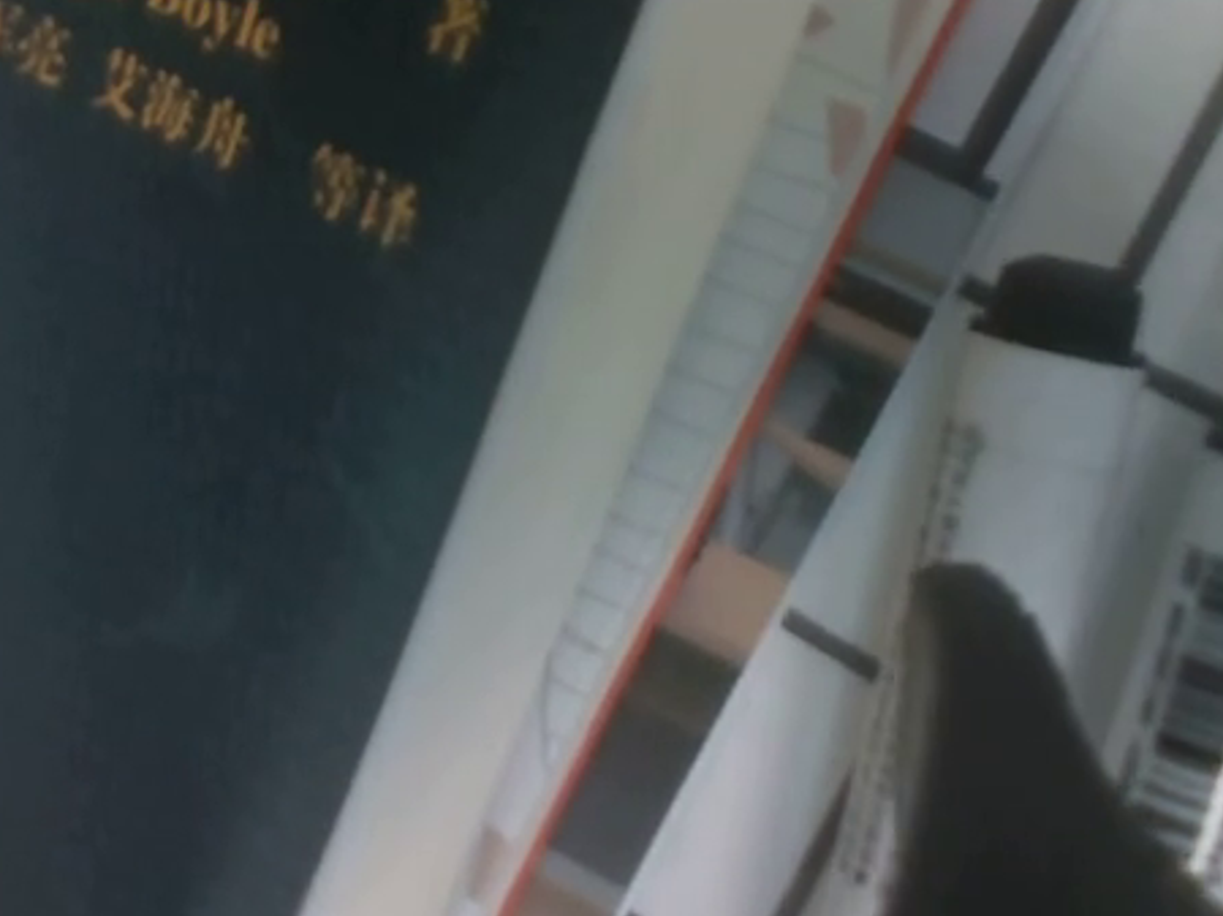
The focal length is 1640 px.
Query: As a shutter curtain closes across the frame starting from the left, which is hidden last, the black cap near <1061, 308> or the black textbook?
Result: the black cap
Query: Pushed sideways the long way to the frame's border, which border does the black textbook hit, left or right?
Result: right
